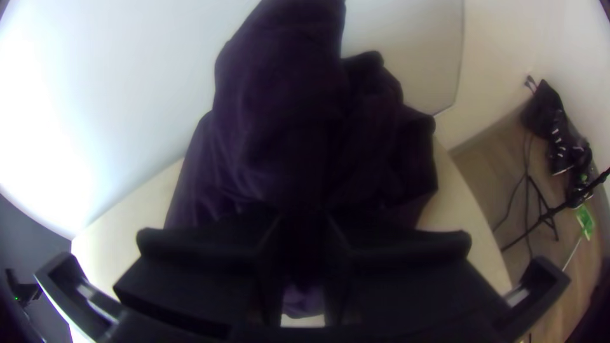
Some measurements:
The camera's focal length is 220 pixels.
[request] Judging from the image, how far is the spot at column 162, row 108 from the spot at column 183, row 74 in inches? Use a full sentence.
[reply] The vector from the spot at column 162, row 108 to the spot at column 183, row 74 has a length of 3.4 inches.
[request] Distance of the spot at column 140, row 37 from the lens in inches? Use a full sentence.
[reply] In this image, the depth of the spot at column 140, row 37 is roughly 8.9 inches.
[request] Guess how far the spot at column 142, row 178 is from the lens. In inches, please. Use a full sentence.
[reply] Along the camera's viewing axis, the spot at column 142, row 178 is 17.9 inches out.
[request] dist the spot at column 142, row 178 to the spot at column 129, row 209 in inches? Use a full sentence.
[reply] The spot at column 129, row 209 lies at a distance from the spot at column 142, row 178 of about 8.1 inches.
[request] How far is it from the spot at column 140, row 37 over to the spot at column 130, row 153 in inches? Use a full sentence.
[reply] The spot at column 140, row 37 and the spot at column 130, row 153 sit about 11.1 inches from each other.
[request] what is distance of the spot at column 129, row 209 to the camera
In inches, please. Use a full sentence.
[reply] The photo places the spot at column 129, row 209 at a depth of 11.2 inches.
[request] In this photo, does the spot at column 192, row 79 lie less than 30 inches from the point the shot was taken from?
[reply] Yes
